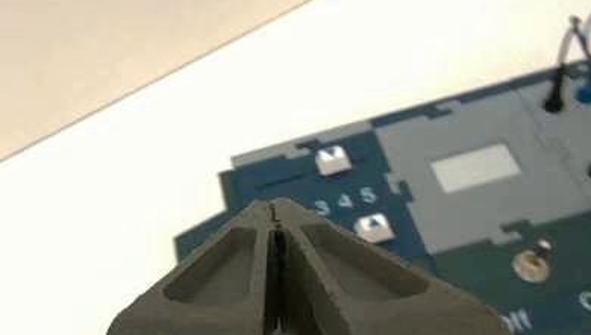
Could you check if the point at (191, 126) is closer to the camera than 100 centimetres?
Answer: Yes
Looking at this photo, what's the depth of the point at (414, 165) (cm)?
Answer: 43.5 centimetres
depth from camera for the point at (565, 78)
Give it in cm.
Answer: 46.1 centimetres
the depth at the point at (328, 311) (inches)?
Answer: 3.7 inches
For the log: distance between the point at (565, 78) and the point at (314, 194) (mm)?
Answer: 190 millimetres
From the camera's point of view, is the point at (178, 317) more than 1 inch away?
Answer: Yes
